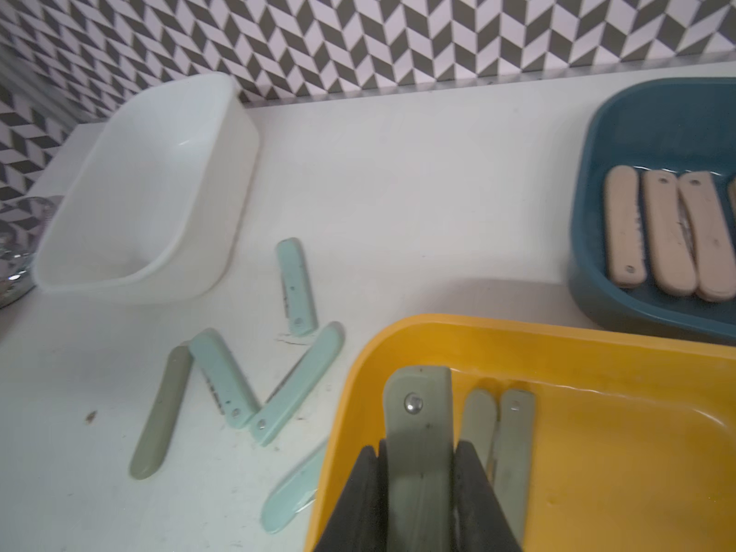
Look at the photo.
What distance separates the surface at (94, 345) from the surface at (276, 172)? about 245 mm
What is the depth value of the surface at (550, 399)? about 194 mm
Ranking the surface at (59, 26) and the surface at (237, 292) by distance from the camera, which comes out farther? the surface at (59, 26)
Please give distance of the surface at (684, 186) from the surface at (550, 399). about 187 mm
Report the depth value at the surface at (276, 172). about 361 mm
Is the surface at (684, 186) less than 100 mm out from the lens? no
